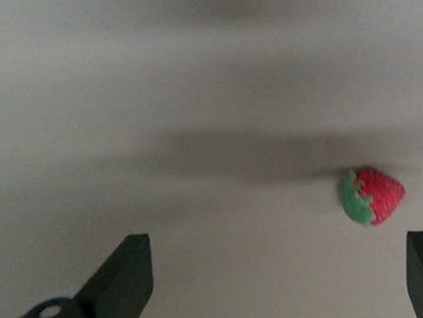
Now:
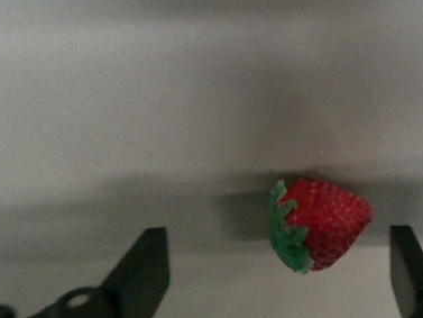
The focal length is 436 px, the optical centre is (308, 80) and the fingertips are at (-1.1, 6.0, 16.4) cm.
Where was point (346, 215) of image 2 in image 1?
[392, 190]
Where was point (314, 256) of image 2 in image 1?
[376, 214]
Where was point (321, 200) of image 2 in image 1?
[377, 182]
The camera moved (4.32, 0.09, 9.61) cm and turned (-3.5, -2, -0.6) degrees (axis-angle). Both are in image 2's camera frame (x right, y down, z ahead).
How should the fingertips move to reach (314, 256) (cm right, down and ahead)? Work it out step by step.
In image 1: (376, 214)
Lens distortion: small
Without the rotation = (376, 214) rotated by (3.5, 2, 0.6) degrees = (389, 187)
Parallax in x = 389 - 314 = 75 px
Pixels from centre = 389 - 308 = 81 px
Depth = (focal length × move right - pixels from centre × move ahead) / parallax = (436 × 4.32 - 81 × 9.61) / 75 = (1883.52 - 778.41) / 75 = 1105.11 / 75 = 14.7 cm
Right of the camera = (x - centre x) × depth / focal length = (314 - 308) × 14.7 / 436 = 0.2 cm
Down from the camera = (y - centre y) × depth / focal length = (256 - 80) × 14.7 / 436 = 5.9 cm
From the fingertips = (right, down, depth) - fingertips = (0.2, 5.9, 14.7) - (-1.1, 6.0, 16.4) = (1.3, -0.1, -1.7) cm
Is that point where the fingertips would close? yes
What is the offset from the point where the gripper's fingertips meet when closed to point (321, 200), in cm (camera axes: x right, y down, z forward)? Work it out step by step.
In image 1: (377, 182)
Lens distortion: small
Without the rotation = (377, 182) rotated by (3.5, 2, 0.6) degrees = (391, 156)
Parallax in x = 391 - 321 = 70 px
Pixels from centre = 391 - 308 = 83 px
Depth = (focal length × move right - pixels from centre × move ahead) / parallax = (436 × 4.32 - 83 × 9.61) / 70 = (1883.52 - 797.63) / 70 = 1085.89 / 70 = 15.5 cm
Right of the camera = (x - centre x) × depth / focal length = (321 - 308) × 15.5 / 436 = 0.5 cm
Down from the camera = (y - centre y) × depth / focal length = (200 - 80) × 15.5 / 436 = 4.3 cm
From the fingertips = (right, down, depth) - fingertips = (0.5, 4.3, 15.5) - (-1.1, 6.0, 16.4) = (1.6, -1.7, -0.9) cm
Is that point where the fingertips would close? no
